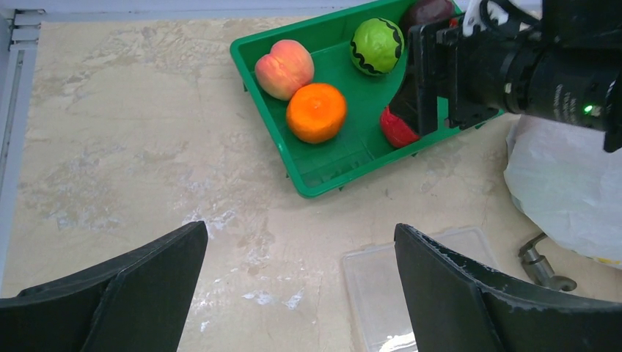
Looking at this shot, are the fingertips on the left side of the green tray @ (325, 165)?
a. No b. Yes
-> b. Yes
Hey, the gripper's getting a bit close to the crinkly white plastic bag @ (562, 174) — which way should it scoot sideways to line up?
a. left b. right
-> b. right
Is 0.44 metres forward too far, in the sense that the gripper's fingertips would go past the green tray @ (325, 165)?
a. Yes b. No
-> a. Yes
